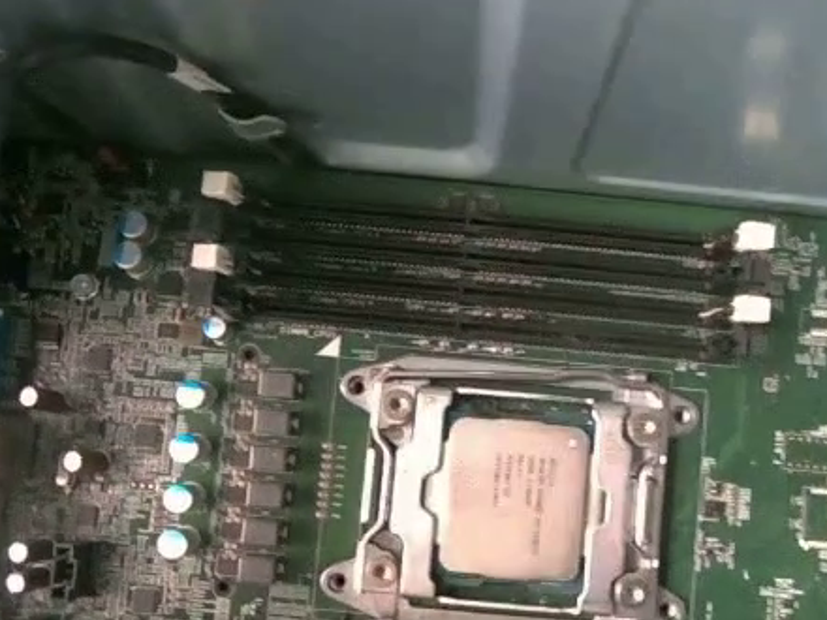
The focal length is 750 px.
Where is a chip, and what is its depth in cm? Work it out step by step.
Location: (514, 493)
Opposite edges: (506, 579), (517, 420)
Size in pixels = sqrt((517 - 506)^2 + (579 - 420)^2) = 159 px
Real size: about 4.4 cm
Depth = focal length * real size / size in pixels = 750 * 4.4 / 159 = 20.8 cm
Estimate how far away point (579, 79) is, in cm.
16.5
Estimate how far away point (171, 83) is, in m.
0.18
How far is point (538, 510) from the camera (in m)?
0.21
